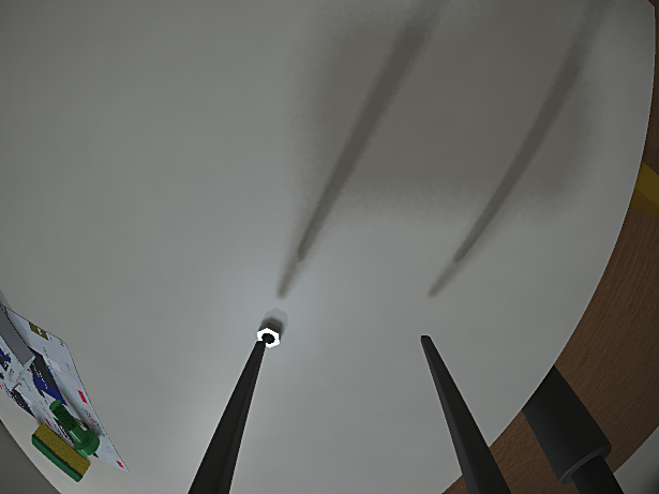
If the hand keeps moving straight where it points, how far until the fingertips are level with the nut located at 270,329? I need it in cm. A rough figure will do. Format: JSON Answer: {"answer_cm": 2}
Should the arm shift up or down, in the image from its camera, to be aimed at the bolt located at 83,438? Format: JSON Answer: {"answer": "down"}
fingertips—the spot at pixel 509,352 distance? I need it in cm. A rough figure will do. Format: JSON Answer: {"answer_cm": 13}
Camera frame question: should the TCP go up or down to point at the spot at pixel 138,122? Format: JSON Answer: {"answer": "up"}
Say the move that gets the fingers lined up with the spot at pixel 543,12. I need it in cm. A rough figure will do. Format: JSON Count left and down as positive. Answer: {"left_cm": -12, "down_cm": -19}
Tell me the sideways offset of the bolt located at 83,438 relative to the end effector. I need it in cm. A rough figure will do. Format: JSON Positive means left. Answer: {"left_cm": 31}
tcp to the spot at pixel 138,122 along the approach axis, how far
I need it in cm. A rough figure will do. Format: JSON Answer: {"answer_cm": 3}
